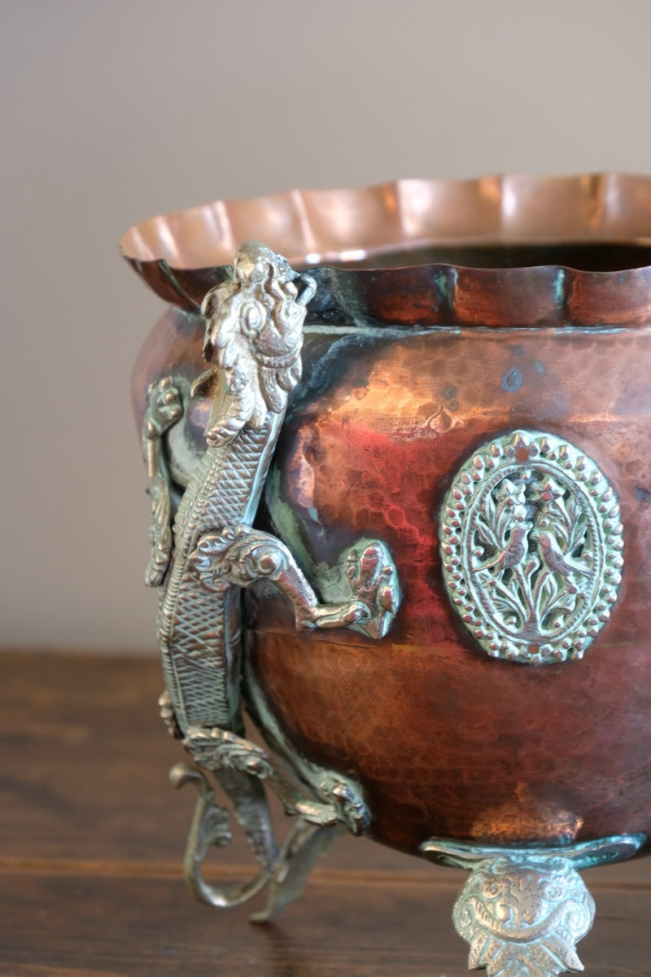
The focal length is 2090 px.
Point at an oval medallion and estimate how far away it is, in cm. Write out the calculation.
Pixel: (532, 548)
Endpoints: (522, 431), (539, 661)
Apparent span = sqrt((539 - 522)^2 + (661 - 431)^2) = 231 px
Real span ≈ 6.4 cm
Depth = focal length * real span / apparent span = 2090 * 6.4 / 231 = 57.9 cm
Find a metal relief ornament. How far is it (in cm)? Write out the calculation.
Pixel: (240, 560)
Endpoints: (240, 247), (264, 917)
Apparent span = sqrt((264 - 240)^2 + (917 - 247)^2) = 670 px
Real span ≈ 19.8 cm
Depth = focal length * real span / apparent span = 2090 * 19.8 / 670 = 61.8 cm
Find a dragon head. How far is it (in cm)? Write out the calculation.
Pixel: (253, 341)
Endpoints: (231, 436), (270, 251)
Apparent span = sqrt((270 - 231)^2 + (436 - 251)^2) = 189 px
Real span ≈ 5.4 cm
Depth = focal length * real span / apparent span = 2090 * 5.4 / 189 = 59.7 cm
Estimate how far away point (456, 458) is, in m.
0.584
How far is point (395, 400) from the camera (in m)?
0.592
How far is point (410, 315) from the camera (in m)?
0.596
